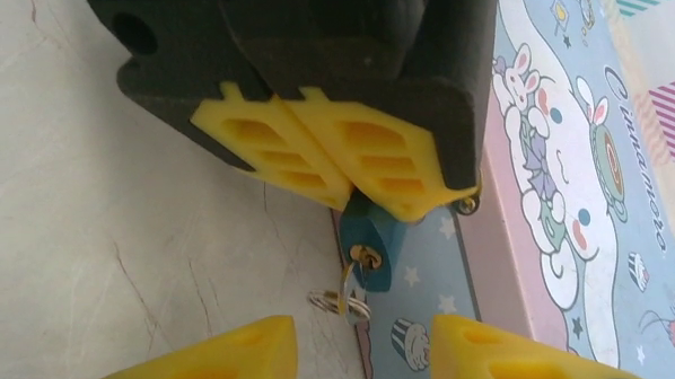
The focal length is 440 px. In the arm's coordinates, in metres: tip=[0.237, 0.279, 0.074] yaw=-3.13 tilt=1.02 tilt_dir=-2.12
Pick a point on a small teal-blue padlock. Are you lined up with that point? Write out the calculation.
Small teal-blue padlock: pixel (367, 238)
Spot straight below the gripper: (230, 336)
Error right in the picture: about 0.001 m
Error up in the picture: about 0.022 m
Picture right, in the arm's axes = (cos(yaw), sin(yaw)) = (cos(-3.13), sin(-3.13)) = (-1.000, -0.012)
Picture up, in the arm's axes = (-sin(yaw), cos(yaw)) = (0.012, -1.000)
Move = error right * picture right + error up * picture up = 0.001 * (-1.000, -0.012) + 0.022 * (0.012, -1.000) = (-0.001, -0.022) m
New position = tip + move = (0.237, 0.279) + (-0.001, -0.022) = (0.236, 0.257) m
Length of the move = sqrt((-0.001)^2 + (-0.022)^2) = 0.022 m
Lined up (within 0.02 m)? 0.022 >= 0.02, so no
